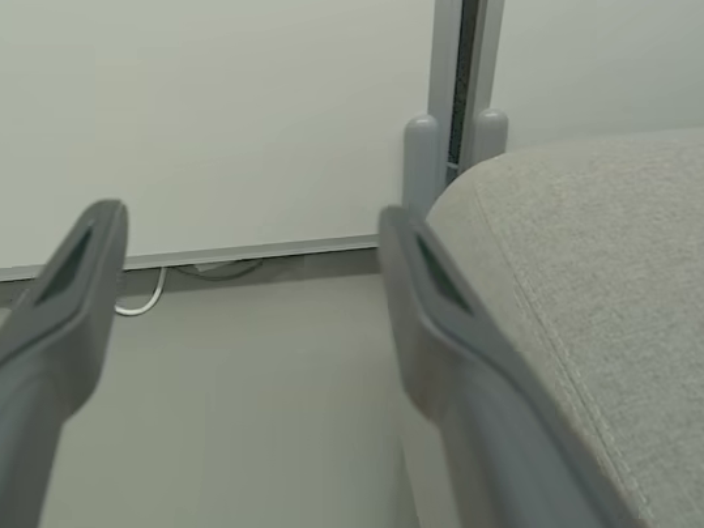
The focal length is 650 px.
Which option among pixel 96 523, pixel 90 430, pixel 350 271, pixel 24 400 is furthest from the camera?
pixel 350 271

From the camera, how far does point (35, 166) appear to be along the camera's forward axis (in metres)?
0.695

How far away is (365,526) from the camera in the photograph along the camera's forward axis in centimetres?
61.7

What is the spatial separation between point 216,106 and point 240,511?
41.7 centimetres

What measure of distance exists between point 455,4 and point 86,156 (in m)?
0.443

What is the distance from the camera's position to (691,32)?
28.98 inches

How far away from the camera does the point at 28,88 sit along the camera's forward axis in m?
0.637

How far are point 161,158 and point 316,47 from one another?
0.221m

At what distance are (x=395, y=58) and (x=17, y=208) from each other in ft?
1.574

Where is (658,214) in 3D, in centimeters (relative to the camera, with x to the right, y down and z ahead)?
(16.3, -2.8, 36.7)

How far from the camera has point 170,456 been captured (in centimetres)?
66.4

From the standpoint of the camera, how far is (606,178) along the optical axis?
0.409 metres

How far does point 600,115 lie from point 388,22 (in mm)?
290

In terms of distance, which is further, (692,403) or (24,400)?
(692,403)

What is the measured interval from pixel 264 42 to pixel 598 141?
35.7 cm

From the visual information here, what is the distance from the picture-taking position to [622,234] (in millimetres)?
360

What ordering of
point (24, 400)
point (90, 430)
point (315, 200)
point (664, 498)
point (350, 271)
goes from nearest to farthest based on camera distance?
point (24, 400)
point (664, 498)
point (90, 430)
point (315, 200)
point (350, 271)

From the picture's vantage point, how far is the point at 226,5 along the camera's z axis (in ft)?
2.052

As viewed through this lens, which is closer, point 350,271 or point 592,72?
point 592,72

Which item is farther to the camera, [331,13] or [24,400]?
[331,13]

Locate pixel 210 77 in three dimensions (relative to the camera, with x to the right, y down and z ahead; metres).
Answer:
(-0.154, -0.203, 0.669)

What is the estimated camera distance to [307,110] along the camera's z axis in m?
0.714

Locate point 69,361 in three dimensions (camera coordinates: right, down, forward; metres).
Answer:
(-0.036, 0.013, 0.080)
